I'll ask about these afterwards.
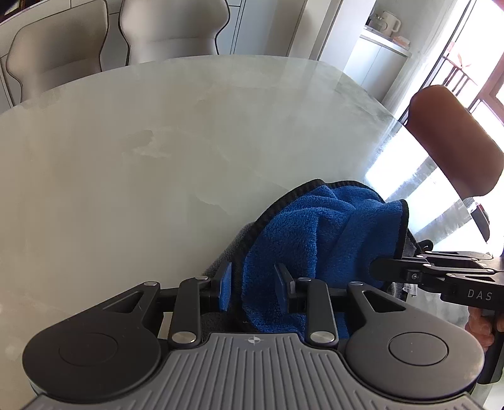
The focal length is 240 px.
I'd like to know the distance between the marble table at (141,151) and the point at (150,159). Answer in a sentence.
From the marble table at (141,151) to the point at (150,159) it is 0.018 m.
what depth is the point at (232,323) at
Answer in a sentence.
The distance between the lens and the point at (232,323) is 0.146 m.
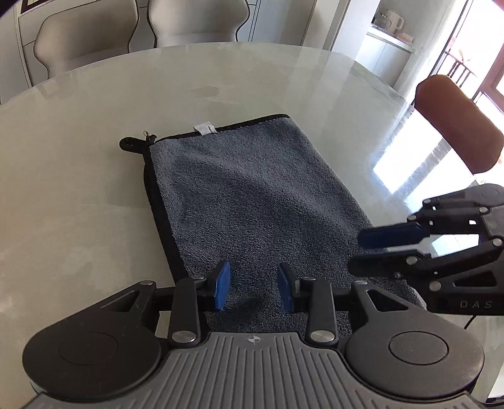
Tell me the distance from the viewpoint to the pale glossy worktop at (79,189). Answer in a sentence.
In this image, the depth of the pale glossy worktop at (79,189) is roughly 0.192 m.
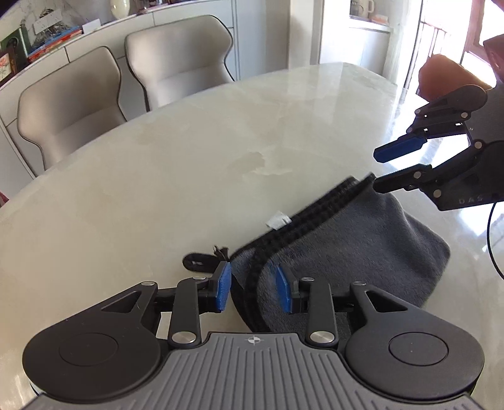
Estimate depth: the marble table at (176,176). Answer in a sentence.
From where the picture was taken, the marble table at (176,176) is about 0.278 m away.
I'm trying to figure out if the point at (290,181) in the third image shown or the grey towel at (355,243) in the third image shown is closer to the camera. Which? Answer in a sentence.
The point at (290,181) in the third image shown and the grey towel at (355,243) in the third image shown differ in depth, and the closer of them is the grey towel at (355,243) in the third image shown.
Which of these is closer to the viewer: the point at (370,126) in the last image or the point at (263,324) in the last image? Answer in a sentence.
Between the point at (370,126) in the last image and the point at (263,324) in the last image, the one that comes first in depth is the point at (263,324) in the last image.
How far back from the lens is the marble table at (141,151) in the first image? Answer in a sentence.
Along the camera's viewing axis, the marble table at (141,151) in the first image is 0.245 m out.
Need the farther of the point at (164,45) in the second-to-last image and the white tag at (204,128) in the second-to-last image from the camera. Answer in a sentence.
For the point at (164,45) in the second-to-last image versus the white tag at (204,128) in the second-to-last image, the deeper object is the point at (164,45) in the second-to-last image.
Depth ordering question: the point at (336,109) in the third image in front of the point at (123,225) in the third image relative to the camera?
no
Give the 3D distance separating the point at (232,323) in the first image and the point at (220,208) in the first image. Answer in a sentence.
Taking depth into account, the point at (232,323) in the first image and the point at (220,208) in the first image are 0.114 m apart.
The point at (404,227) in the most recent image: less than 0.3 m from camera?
yes
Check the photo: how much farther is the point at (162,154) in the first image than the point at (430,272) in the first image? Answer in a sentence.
The depth offset of the point at (162,154) in the first image relative to the point at (430,272) in the first image is 0.112 m.
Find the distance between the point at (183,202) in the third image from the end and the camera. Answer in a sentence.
The picture puts the point at (183,202) in the third image from the end at a depth of 0.221 m.
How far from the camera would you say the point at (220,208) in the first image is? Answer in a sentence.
The point at (220,208) in the first image lies at roughly 0.227 m from the camera.
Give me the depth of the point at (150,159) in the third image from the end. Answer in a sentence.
The distance between the lens and the point at (150,159) in the third image from the end is 0.241 m.
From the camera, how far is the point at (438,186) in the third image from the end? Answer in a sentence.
The distance from the camera to the point at (438,186) in the third image from the end is 0.355 m.
